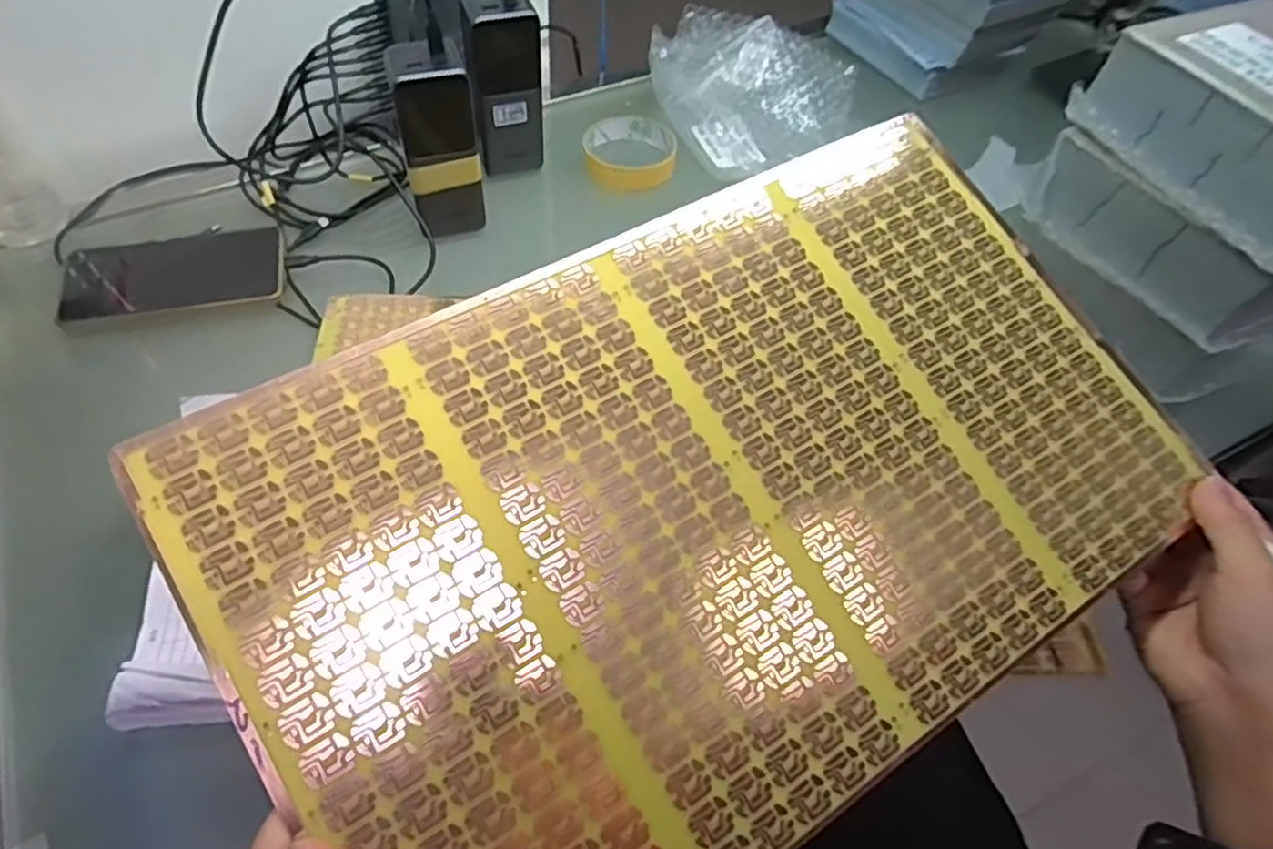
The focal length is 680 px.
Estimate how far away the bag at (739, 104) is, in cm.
63.7
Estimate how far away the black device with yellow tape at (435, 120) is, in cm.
51.4
